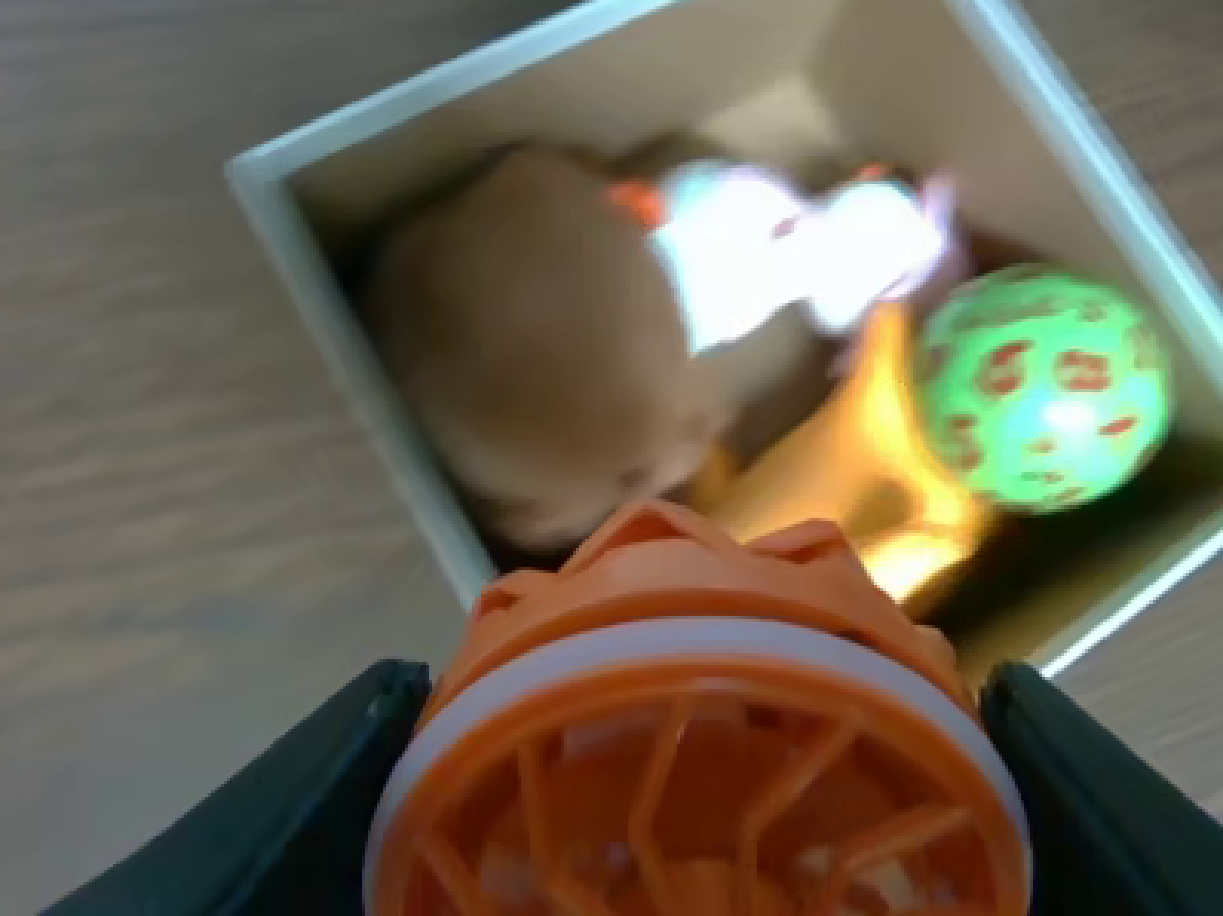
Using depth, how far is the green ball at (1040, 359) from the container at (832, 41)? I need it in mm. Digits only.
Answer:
139
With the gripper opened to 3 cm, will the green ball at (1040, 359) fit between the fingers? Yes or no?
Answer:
no
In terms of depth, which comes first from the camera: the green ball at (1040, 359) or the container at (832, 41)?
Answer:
green ball
